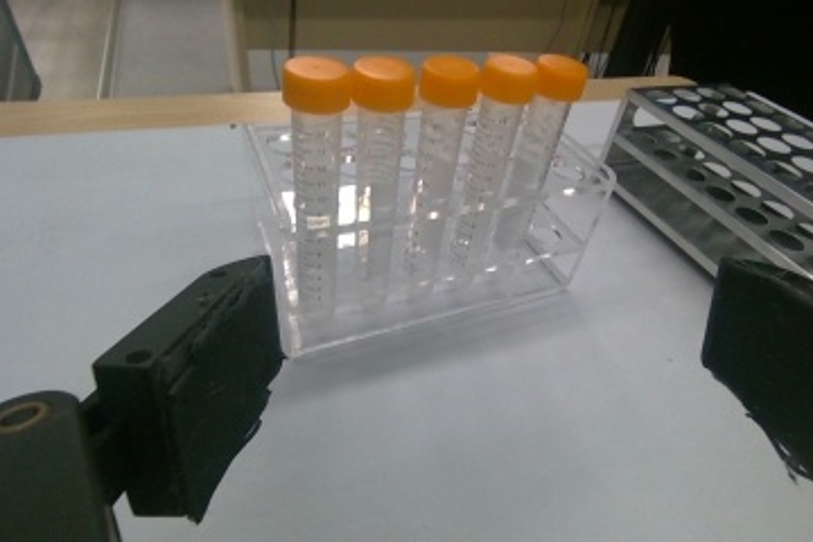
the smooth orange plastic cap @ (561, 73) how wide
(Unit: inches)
roughly 0.7 inches
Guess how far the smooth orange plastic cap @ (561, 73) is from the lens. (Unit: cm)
Its depth is about 18.3 centimeters.
